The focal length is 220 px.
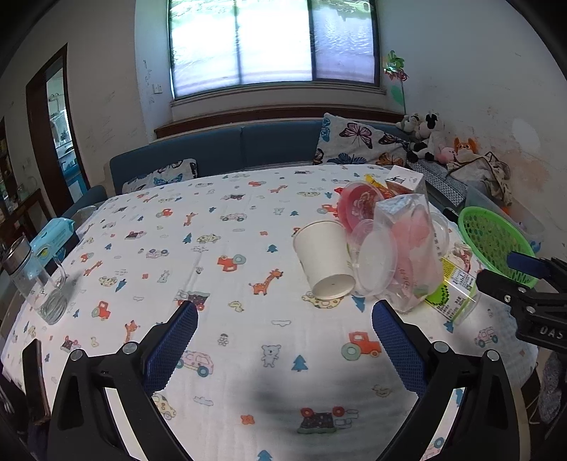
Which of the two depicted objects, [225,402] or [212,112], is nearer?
[225,402]

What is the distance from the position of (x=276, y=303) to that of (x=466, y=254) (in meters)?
0.284

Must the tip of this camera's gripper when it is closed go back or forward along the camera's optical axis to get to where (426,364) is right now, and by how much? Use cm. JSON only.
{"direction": "back", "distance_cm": 7.4}

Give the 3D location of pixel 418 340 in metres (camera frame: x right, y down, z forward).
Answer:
(0.054, 0.040, 0.069)

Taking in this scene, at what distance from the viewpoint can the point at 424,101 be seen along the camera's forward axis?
110.9 centimetres

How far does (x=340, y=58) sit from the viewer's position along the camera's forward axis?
1.506m

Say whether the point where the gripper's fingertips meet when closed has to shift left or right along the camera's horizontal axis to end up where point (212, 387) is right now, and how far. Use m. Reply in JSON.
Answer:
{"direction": "left", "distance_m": 0.072}

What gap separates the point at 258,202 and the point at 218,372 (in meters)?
0.355

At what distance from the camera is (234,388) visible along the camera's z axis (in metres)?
0.178

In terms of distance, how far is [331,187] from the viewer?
515 millimetres

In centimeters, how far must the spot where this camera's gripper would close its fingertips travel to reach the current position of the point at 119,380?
10.1

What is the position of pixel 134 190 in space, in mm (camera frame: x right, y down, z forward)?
(-922, -317, 1102)

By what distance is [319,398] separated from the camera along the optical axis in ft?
0.550

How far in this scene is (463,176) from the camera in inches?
32.43

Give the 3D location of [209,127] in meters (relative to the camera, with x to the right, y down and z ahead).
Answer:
(-0.549, -0.854, 1.410)

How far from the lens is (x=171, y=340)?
0.077 metres

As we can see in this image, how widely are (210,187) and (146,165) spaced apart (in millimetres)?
1083

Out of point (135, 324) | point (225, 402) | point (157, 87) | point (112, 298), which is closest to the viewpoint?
point (225, 402)

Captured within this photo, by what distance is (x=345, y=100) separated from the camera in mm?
1691

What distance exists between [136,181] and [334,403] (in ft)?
5.069

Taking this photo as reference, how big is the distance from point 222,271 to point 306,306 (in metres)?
0.134

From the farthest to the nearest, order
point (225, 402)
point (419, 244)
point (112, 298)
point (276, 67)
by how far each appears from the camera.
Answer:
point (276, 67) > point (112, 298) > point (419, 244) > point (225, 402)

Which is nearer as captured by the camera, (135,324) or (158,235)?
(135,324)

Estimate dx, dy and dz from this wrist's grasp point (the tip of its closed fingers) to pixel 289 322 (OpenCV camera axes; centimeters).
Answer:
(0.8, 5.9, 11.0)

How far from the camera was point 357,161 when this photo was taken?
1170 mm

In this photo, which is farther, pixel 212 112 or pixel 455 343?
pixel 212 112

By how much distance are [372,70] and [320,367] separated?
2.465 metres
